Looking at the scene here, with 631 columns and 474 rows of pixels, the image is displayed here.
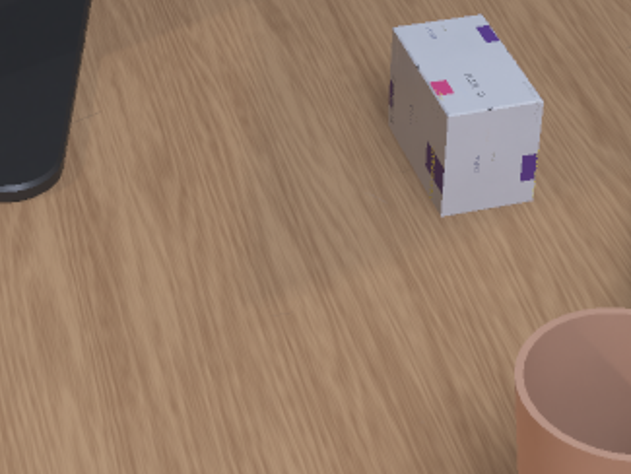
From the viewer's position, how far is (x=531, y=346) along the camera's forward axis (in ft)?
2.04

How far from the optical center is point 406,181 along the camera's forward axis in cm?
87.2

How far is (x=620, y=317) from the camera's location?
63.7 cm

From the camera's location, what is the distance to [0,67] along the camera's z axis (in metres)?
0.93

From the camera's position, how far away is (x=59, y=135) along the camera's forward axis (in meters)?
0.88

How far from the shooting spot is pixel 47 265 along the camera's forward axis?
0.82 metres

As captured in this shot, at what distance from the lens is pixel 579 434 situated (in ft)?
2.18

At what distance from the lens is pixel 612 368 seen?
0.65 meters

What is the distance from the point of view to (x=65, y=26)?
95.9 cm
